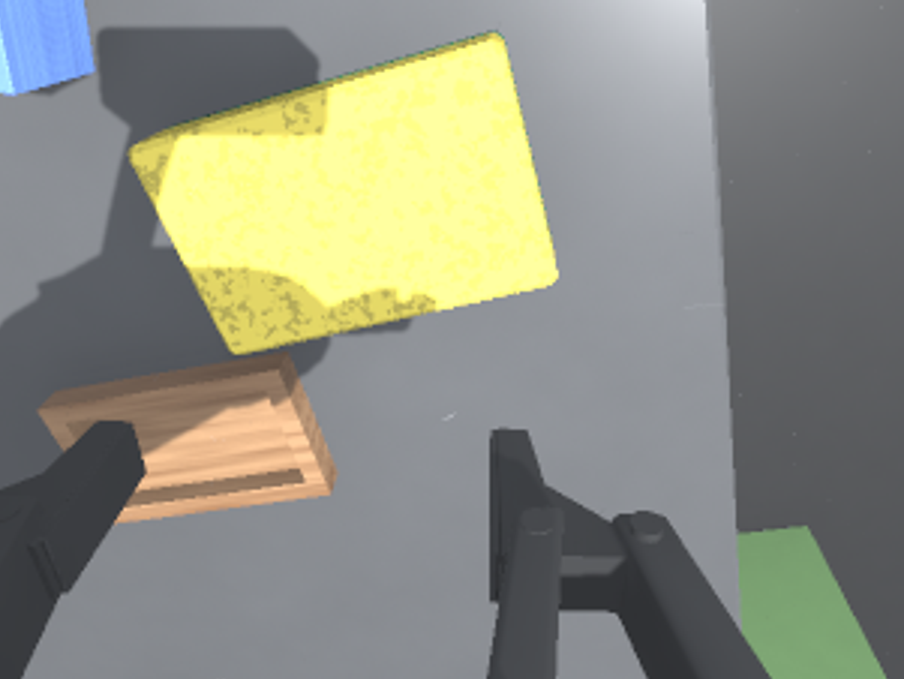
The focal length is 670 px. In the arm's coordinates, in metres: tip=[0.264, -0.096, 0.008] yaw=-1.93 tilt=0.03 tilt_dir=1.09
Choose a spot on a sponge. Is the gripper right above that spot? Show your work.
Sponge: pixel (355, 196)
Going straight down, the gripper lands at: (396, 242)
Offset right in the image ~ -0.012 m
Offset up in the image ~ 0.014 m
Image right, in the arm's axes = (cos(yaw), sin(yaw)) = (cos(-1.93), sin(-1.93)) = (-0.352, -0.936)
Image up, in the arm's axes = (-sin(yaw), cos(yaw)) = (0.936, -0.352)
Move = offset right * image right + offset up * image up = -0.012 * (-0.352, -0.936) + 0.014 * (0.936, -0.352) = (0.017, 0.006) m
Target = tip + move = (0.264, -0.096) + (0.017, 0.006) = (0.281, -0.090) m
Distance to move = sqrt(0.017**2 + 0.006**2) = 0.018 m
Lined up (within 0.02 m)? 0.018 < 0.02, so yes
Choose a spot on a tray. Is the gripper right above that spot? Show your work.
Tray: pixel (208, 437)
Going straight down, the gripper lands at: (396, 242)
Offset right in the image ~ -0.086 m
Offset up in the image ~ -0.099 m
Image right, in the arm's axes = (cos(yaw), sin(yaw)) = (cos(-1.93), sin(-1.93)) = (-0.352, -0.936)
Image up, in the arm's axes = (-sin(yaw), cos(yaw)) = (0.936, -0.352)
Move = offset right * image right + offset up * image up = -0.086 * (-0.352, -0.936) + (-0.099) * (0.936, -0.352) = (-0.062, 0.115) m
Target = tip + move = (0.264, -0.096) + (-0.062, 0.115) = (0.202, 0.019) m
Distance to move = sqrt((-0.062)**2 + 0.115**2) = 0.131 m
Lined up (within 0.02 m)? 0.131 >= 0.02, so no
